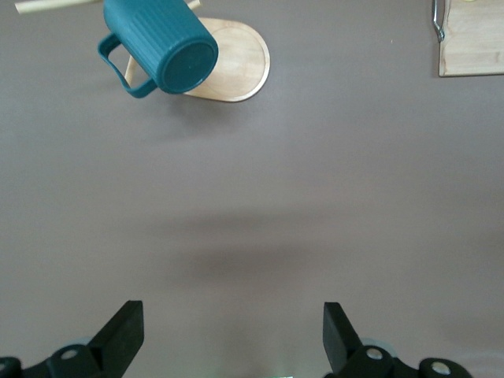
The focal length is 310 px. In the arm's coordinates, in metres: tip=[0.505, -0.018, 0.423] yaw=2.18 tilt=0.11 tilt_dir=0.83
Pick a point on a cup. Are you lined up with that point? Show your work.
Cup: pixel (162, 47)
Spot straight below the gripper: (243, 181)
Gap right in the image ≈ -0.071 m
Gap up in the image ≈ 0.174 m
Image right, in the arm's axes = (cos(yaw), sin(yaw)) = (cos(2.18), sin(2.18)) = (-0.572, 0.820)
Image up, in the arm's axes = (-sin(yaw), cos(yaw)) = (-0.820, -0.572)
Move = gap right · image right + gap up · image up = -0.071 · (-0.572, 0.820) + 0.174 · (-0.820, -0.572) = (-0.102, -0.158) m
Target = tip + move = (0.505, -0.018) + (-0.102, -0.158) = (0.403, -0.176) m
Length of the move = √((-0.102)² + (-0.158)²) = 0.188 m
Lined up (within 0.02 m)? 0.188 ≥ 0.02, so no
